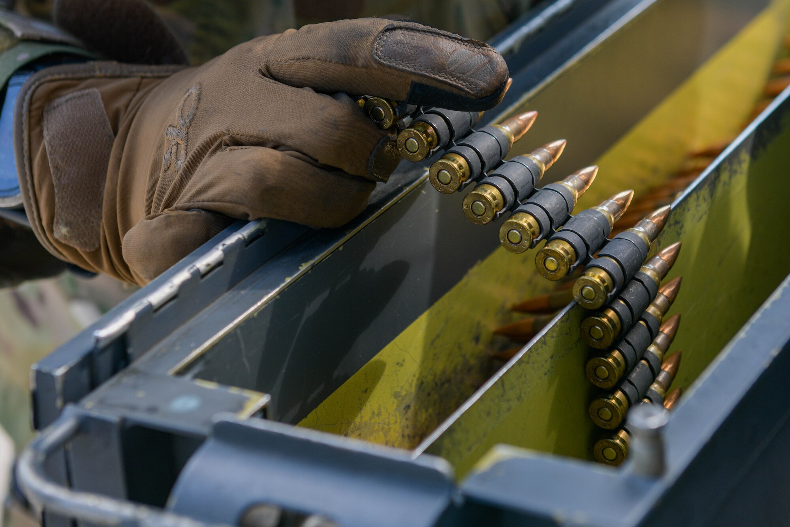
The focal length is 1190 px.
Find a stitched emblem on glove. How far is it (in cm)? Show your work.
Location: (181, 129)
Endpoints: (166, 170), (194, 84)
Size in pixels = √((194 − 166)² + (170 − 84)²) = 90 px
True size ≈ 3.8 cm
Depth = focal length × true size ÷ size in pixels = 1190 × 3.8 ÷ 90 = 50.2 cm
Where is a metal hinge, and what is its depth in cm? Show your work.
Location: (177, 282)
Endpoints: (94, 342), (265, 221)
Size in pixels = √((265 − 94)² + (342 − 221)²) = 209 px
True size ≈ 7.6 cm
Depth = focal length × true size ÷ size in pixels = 1190 × 7.6 ÷ 209 = 43.3 cm
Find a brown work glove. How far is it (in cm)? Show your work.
Location: (227, 138)
Endpoints: (22, 193), (504, 63)
Size in pixels = √((504 − 22)² + (193 − 63)²) = 499 px
True size ≈ 20.0 cm
Depth = focal length × true size ÷ size in pixels = 1190 × 20.0 ÷ 499 = 47.7 cm
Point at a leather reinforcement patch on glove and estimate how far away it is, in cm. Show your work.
Location: (78, 165)
Endpoints: (76, 91), (79, 249)
Size in pixels = √((79 − 76)² + (249 − 91)²) = 158 px
True size ≈ 7.4 cm
Depth = focal length × true size ÷ size in pixels = 1190 × 7.4 ÷ 158 = 55.7 cm
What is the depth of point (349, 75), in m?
0.457
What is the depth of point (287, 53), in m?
0.473
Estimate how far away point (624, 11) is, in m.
0.669
